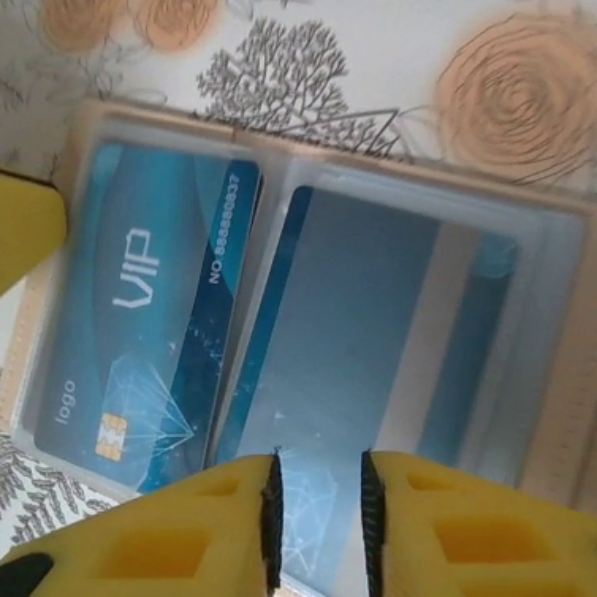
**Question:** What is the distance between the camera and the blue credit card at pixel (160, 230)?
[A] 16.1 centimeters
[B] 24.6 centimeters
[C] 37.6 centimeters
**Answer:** [A] 16.1 centimeters

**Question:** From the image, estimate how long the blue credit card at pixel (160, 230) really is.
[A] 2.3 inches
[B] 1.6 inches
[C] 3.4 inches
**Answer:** [C] 3.4 inches

